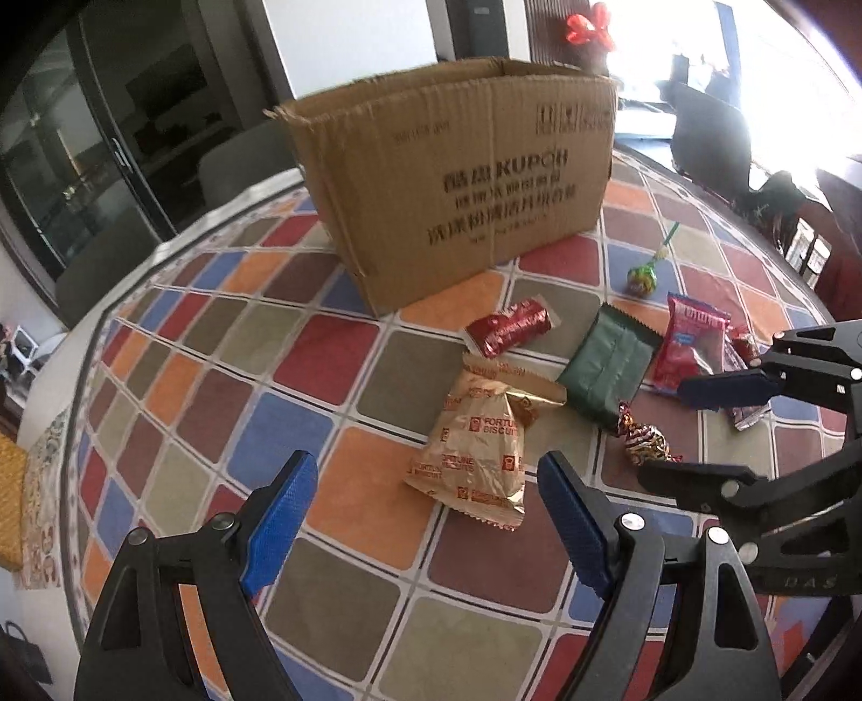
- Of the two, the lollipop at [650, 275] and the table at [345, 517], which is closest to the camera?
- That would be the table.
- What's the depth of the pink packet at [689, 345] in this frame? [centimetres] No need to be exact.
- Approximately 17 cm.
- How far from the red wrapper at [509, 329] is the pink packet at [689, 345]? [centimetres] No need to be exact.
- Close to 13 cm.
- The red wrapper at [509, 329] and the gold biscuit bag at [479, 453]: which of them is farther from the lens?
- I think the red wrapper.
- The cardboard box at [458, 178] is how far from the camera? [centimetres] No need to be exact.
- It's roughly 17 cm from the lens.
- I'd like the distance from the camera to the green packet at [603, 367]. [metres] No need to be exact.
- Estimated at 0.18 m.
